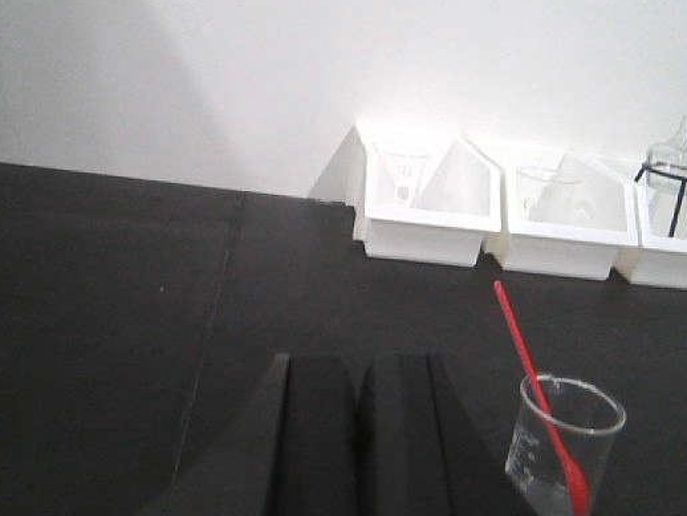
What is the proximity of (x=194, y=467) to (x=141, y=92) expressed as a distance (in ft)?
2.725

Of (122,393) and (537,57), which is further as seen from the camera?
(537,57)

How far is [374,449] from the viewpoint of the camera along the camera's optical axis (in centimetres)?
9.2

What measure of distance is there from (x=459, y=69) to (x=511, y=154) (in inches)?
5.51

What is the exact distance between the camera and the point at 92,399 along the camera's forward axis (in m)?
0.429

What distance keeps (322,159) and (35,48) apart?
383 millimetres

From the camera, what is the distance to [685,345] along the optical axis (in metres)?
0.633

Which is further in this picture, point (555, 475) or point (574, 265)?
point (574, 265)

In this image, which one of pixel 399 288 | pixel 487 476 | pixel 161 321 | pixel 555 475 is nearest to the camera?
pixel 487 476

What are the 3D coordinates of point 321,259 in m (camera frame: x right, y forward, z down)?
(-0.024, 0.706, 0.002)

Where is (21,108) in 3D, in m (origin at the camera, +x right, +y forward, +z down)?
(-0.408, 0.837, -0.191)

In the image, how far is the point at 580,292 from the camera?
72.4 centimetres

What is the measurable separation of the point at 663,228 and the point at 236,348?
1.792ft

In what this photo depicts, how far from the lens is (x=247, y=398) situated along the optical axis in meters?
0.454

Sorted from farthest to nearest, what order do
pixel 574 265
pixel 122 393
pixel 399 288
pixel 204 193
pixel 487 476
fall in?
1. pixel 204 193
2. pixel 574 265
3. pixel 399 288
4. pixel 122 393
5. pixel 487 476

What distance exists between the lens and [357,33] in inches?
33.05

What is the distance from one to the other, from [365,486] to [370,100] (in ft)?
2.696

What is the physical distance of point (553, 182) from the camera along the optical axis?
77.3 cm

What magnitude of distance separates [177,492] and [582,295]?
0.697 metres

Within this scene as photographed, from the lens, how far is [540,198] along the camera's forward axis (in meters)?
0.776

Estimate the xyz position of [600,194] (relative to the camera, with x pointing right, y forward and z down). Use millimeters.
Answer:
(314, 795, -78)

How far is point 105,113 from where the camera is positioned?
849 mm
